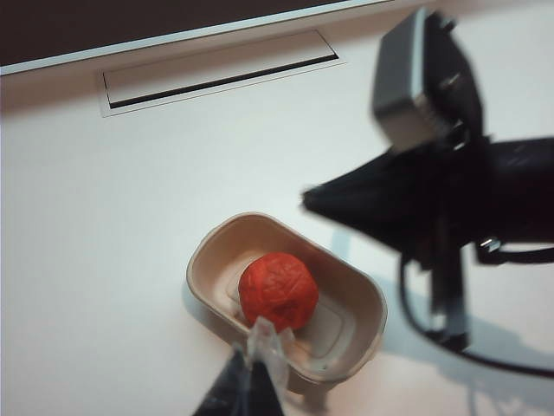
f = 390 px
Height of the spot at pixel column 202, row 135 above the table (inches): 0
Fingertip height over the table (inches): 11
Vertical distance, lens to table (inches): 15
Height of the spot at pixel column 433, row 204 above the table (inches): 8
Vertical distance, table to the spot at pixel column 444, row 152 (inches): 9
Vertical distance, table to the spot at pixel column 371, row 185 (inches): 8
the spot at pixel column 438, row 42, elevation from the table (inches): 12
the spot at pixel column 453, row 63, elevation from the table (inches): 11
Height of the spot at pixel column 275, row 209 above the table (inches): 0
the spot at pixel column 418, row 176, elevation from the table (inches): 9
